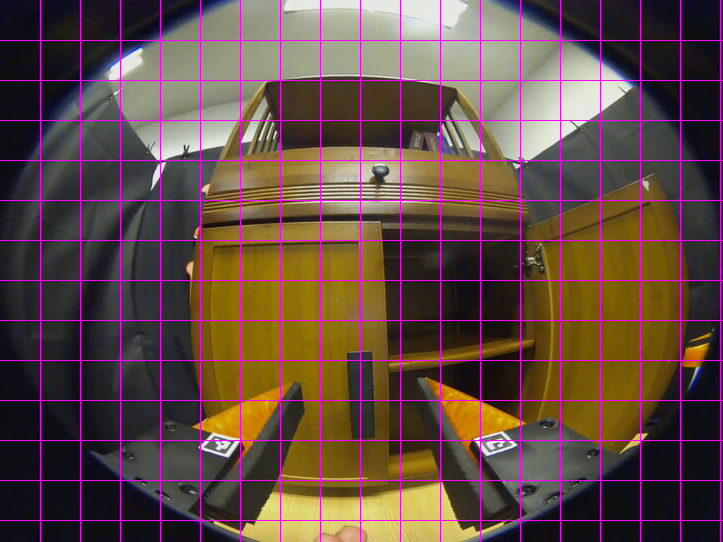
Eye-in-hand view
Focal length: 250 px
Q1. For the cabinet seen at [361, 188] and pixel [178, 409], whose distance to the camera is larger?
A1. Pixel [178, 409]

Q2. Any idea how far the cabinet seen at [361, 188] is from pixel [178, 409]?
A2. 112.2 cm

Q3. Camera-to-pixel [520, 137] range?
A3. 117.9 cm

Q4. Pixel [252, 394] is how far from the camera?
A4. 28.0 cm

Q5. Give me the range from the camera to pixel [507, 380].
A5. 39.5 cm

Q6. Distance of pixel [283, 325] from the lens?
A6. 30.6 cm

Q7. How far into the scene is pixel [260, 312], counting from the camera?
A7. 30.5 cm

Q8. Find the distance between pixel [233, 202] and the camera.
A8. 33.8 cm

